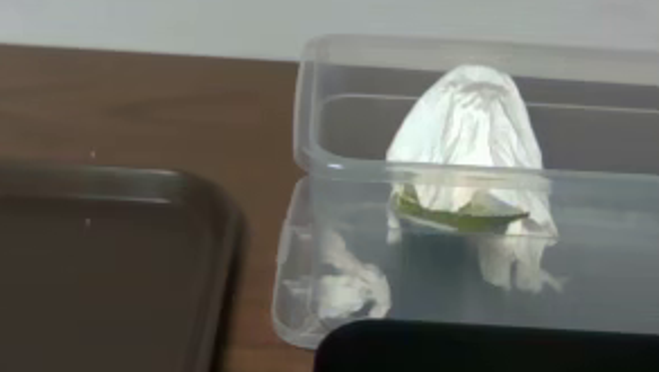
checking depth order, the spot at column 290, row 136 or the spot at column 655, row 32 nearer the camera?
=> spot at column 290, row 136
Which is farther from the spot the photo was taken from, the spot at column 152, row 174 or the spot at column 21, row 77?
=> spot at column 21, row 77
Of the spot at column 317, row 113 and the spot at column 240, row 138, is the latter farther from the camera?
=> Yes.
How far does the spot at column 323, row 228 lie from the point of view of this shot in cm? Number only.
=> 31.5
